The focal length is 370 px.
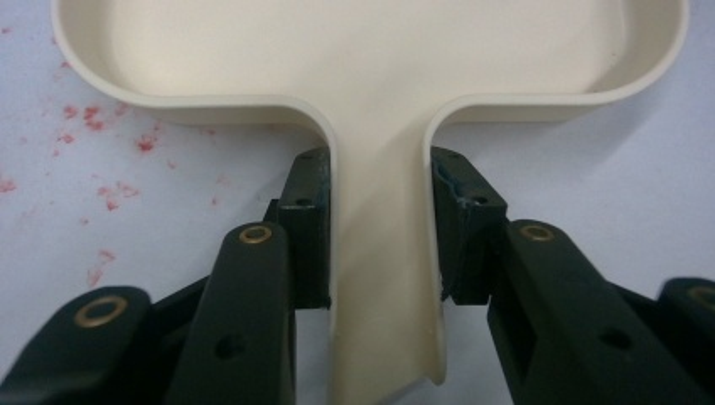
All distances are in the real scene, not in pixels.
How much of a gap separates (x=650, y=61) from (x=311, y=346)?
0.394 feet

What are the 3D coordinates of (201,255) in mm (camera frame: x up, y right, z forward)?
(-16, -48, 112)

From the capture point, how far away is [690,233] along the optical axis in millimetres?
113

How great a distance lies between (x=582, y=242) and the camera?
113 millimetres

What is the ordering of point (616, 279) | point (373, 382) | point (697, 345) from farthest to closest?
point (616, 279)
point (373, 382)
point (697, 345)

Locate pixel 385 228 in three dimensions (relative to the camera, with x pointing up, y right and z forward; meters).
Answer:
(-0.007, 0.007, 0.099)

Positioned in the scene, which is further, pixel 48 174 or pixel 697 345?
pixel 48 174

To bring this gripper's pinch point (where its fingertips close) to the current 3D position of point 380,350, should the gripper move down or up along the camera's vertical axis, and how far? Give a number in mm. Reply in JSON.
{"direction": "down", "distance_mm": 42}

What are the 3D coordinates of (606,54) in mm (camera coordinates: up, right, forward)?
(44, 74, 109)

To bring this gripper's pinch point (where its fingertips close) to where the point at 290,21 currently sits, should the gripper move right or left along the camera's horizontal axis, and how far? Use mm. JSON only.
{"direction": "left", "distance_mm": 25}

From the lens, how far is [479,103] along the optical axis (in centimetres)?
9.1

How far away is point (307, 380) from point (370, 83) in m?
0.088

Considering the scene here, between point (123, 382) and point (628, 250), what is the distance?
131mm

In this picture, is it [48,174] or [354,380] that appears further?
[48,174]

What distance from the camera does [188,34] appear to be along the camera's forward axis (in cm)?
10.9

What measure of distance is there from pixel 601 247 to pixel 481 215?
0.066 metres

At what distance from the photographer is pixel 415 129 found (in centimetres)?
10.5

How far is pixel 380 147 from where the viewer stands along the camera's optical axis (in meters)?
0.104

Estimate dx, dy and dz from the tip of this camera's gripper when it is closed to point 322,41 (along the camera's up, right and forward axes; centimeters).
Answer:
(4.4, -1.5, 0.2)

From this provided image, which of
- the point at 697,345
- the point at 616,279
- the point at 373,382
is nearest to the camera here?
the point at 697,345

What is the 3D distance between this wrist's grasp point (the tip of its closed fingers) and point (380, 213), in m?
0.011

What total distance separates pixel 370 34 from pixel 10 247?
0.421 ft

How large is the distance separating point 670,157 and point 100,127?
183 mm

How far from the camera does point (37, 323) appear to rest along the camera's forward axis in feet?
0.360

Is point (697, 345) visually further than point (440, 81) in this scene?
No

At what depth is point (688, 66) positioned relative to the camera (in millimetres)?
120

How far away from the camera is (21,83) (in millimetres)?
119
